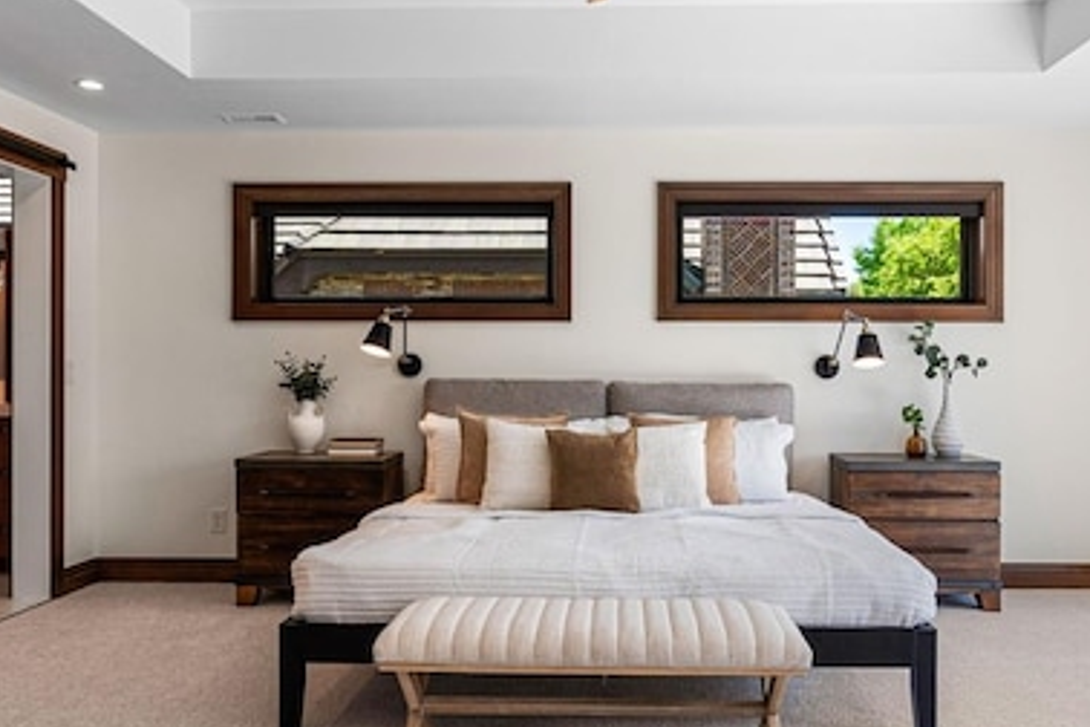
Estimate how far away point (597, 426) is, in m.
4.492
